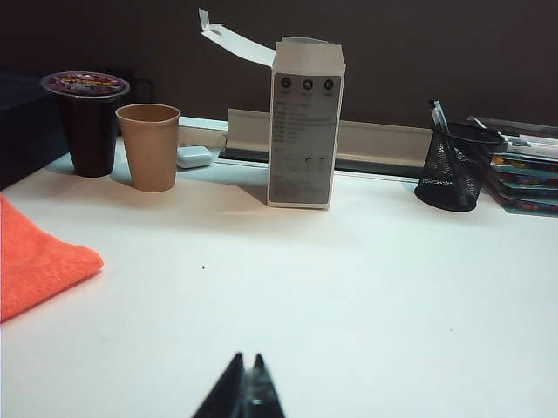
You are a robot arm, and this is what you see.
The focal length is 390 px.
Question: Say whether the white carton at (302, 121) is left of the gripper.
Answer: No

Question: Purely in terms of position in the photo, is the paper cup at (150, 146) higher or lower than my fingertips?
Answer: Higher

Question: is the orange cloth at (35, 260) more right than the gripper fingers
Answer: No

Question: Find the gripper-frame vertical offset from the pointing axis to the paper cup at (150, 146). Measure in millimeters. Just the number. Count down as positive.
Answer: 81

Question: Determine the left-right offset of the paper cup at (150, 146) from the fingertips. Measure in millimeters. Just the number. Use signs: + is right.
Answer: -154

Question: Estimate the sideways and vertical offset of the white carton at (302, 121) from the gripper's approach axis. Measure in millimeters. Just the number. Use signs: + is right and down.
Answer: 24, 48

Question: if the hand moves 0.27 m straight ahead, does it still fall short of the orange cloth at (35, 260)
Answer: No

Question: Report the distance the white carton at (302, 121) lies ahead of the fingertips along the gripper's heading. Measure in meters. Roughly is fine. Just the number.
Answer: 0.37

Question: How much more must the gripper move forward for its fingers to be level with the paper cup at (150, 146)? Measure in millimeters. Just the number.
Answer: 378

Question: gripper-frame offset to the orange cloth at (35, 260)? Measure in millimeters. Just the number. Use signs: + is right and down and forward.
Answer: -207, 124, 210

